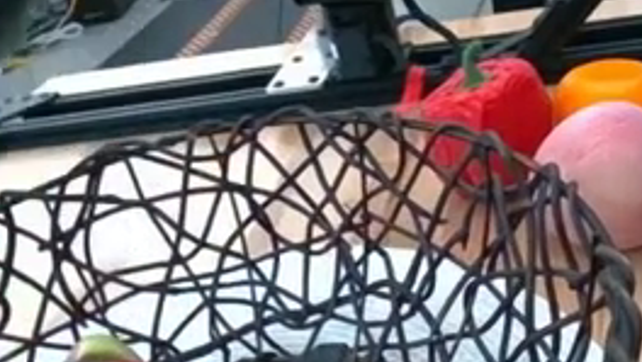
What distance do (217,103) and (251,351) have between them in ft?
1.186

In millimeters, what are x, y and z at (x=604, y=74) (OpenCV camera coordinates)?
(184, -70, 496)

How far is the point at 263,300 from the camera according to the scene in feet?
1.443

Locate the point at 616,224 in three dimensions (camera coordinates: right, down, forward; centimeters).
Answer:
(15.7, 2.3, 40.1)

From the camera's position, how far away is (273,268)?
0.466 m

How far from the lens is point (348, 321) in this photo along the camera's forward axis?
410 millimetres

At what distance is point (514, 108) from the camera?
0.462m

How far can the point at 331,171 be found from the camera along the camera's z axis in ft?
1.856

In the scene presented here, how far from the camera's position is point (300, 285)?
451 mm

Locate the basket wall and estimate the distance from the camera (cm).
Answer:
(460,283), 39.2 cm

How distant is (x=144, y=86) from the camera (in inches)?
33.25

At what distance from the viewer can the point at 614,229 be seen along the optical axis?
403mm

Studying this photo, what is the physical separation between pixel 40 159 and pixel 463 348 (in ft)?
1.789

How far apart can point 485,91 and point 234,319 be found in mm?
194
